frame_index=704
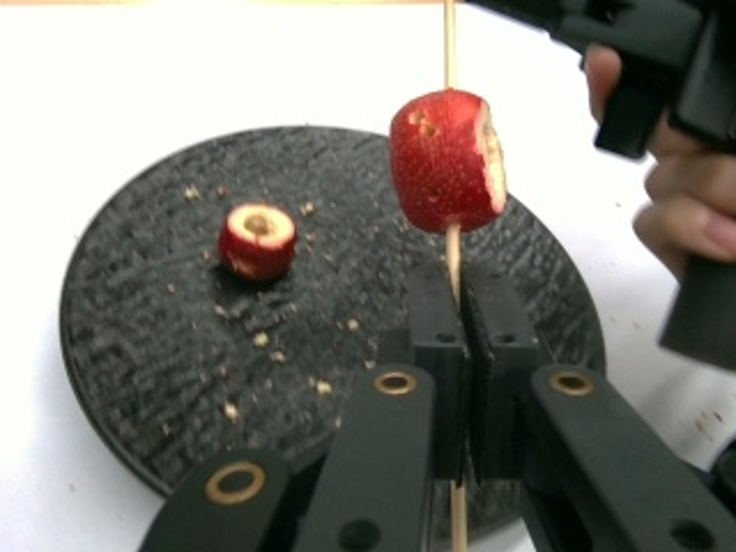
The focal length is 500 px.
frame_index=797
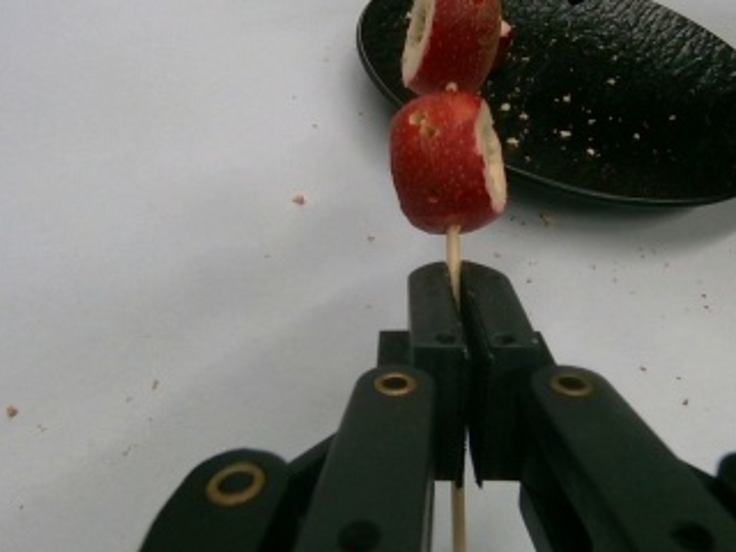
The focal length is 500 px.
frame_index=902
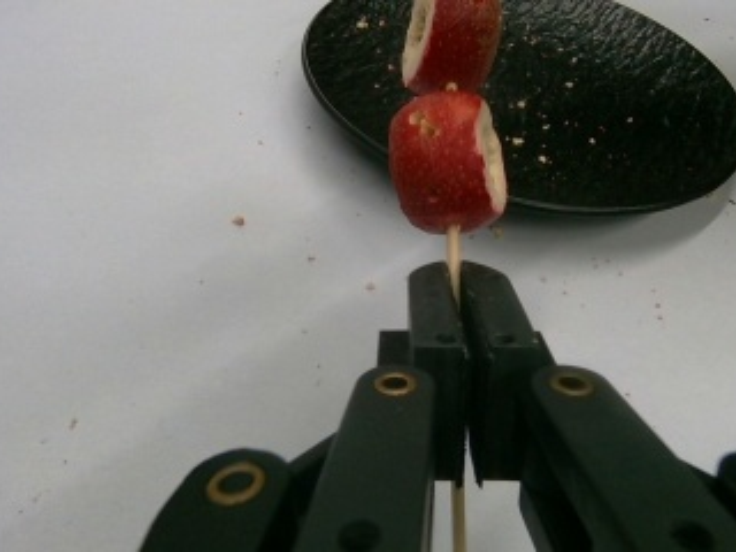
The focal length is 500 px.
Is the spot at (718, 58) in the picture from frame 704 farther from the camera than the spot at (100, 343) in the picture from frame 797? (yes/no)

No.

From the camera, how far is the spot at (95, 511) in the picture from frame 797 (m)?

0.123

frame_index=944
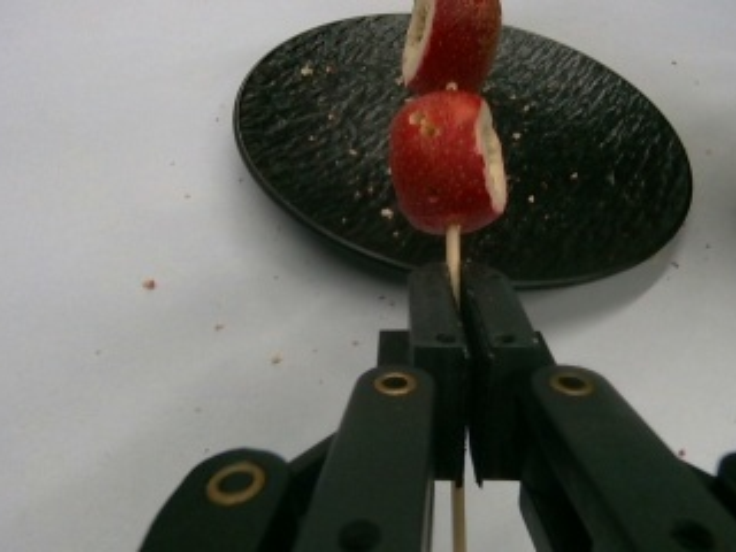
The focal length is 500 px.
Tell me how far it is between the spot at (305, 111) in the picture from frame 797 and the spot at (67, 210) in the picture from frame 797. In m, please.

0.103

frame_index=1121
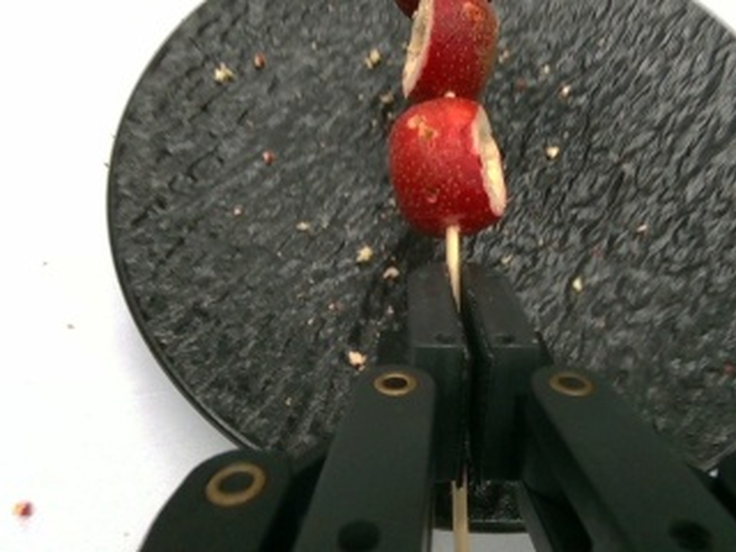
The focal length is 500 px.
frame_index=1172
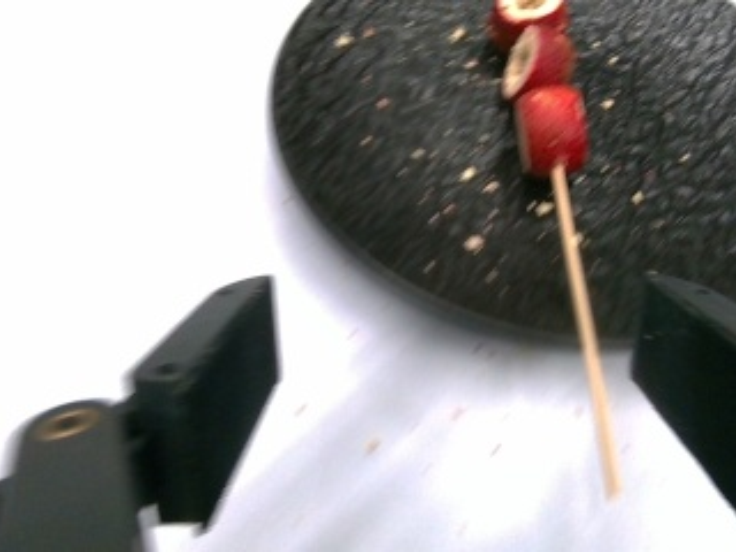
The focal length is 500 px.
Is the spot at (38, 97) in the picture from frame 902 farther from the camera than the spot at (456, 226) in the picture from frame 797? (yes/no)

Yes.

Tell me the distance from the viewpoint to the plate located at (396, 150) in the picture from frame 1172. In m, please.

0.182

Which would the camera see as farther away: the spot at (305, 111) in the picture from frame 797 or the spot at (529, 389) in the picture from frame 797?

spot at (305, 111) in the picture from frame 797

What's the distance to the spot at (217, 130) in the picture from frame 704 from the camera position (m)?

0.286

